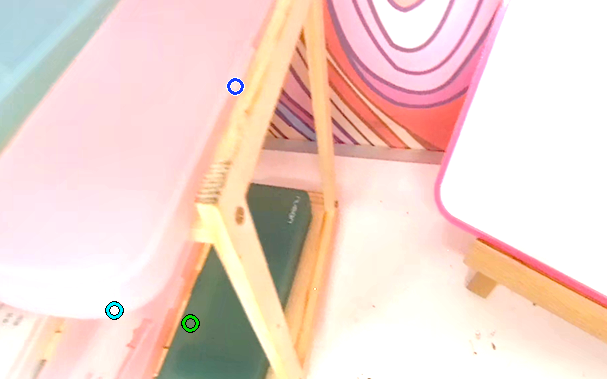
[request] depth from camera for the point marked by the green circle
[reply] 13.2 in
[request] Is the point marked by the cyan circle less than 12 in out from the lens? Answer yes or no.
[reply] yes
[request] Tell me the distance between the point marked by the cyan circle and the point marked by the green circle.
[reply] 7.3 in
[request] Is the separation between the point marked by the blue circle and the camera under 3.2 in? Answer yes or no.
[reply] no
